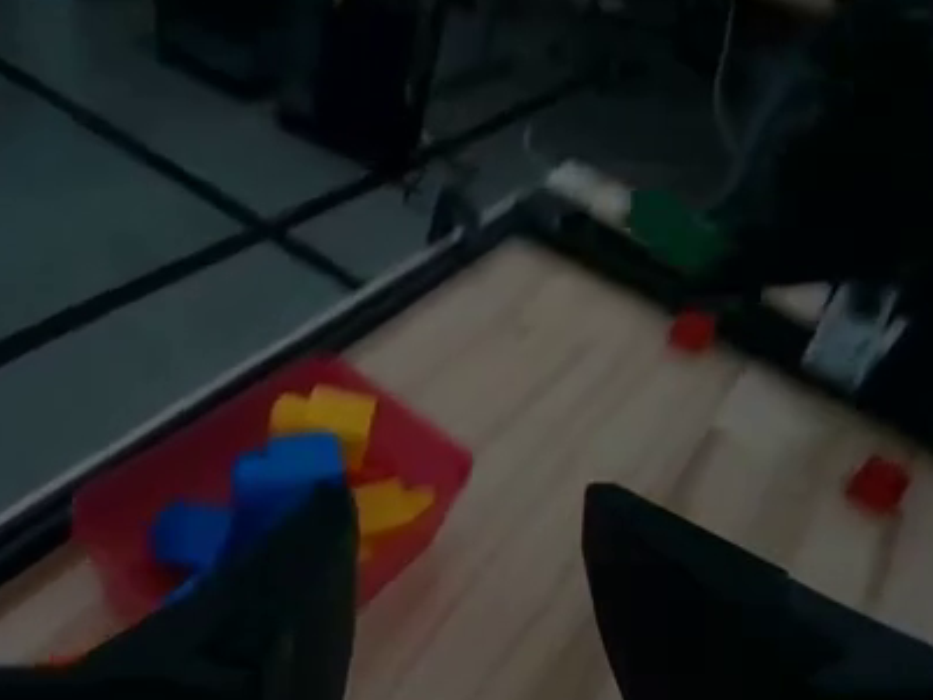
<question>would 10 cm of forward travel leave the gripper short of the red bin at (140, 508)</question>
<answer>Yes.</answer>
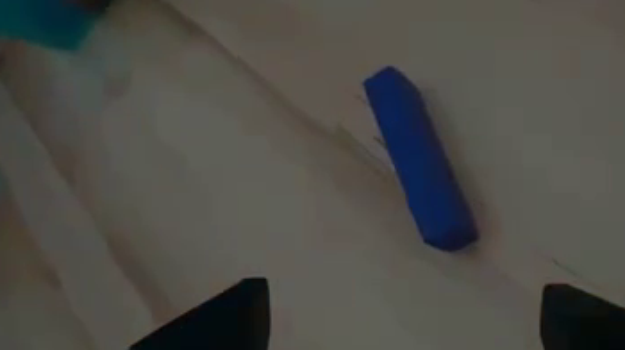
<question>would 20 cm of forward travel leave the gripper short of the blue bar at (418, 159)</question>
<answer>No.</answer>
